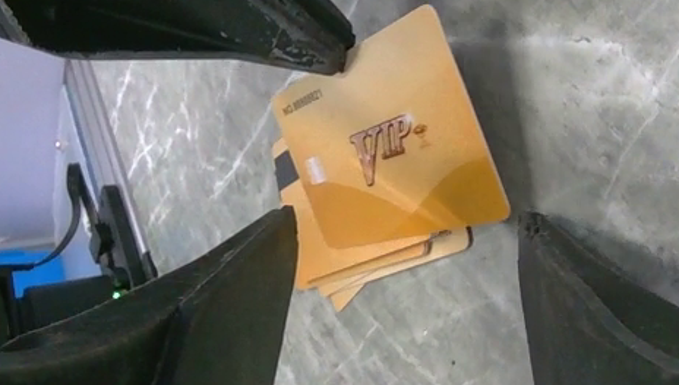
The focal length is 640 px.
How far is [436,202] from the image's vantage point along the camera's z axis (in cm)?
15.9

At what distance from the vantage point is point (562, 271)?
0.100 m

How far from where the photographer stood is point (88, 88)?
58.1 cm

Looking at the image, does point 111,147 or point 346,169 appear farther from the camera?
point 111,147

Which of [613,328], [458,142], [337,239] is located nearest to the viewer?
[613,328]

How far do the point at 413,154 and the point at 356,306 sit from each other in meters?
0.082

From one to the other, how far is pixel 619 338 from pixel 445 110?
3.33 inches

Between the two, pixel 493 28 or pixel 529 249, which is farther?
pixel 493 28

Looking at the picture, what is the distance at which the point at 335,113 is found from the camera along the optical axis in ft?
0.585

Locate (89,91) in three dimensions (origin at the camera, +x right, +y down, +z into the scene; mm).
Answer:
(-212, -88, 574)

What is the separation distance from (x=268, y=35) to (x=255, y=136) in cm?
12.2

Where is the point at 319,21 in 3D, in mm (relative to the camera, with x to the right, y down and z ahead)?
(-5, -44, 163)

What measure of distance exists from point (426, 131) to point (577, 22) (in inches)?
1.73

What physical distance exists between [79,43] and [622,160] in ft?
0.458

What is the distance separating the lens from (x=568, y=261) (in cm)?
10.4

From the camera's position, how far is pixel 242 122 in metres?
0.296

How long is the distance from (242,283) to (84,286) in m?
0.367

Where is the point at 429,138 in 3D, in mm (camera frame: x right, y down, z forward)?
(22, -13, 154)

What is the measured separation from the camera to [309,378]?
0.260 m

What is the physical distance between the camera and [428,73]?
5.91 inches

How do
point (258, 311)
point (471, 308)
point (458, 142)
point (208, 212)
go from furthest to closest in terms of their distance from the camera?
point (208, 212) → point (471, 308) → point (458, 142) → point (258, 311)

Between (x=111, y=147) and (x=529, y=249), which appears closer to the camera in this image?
(x=529, y=249)

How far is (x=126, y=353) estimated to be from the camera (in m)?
0.074
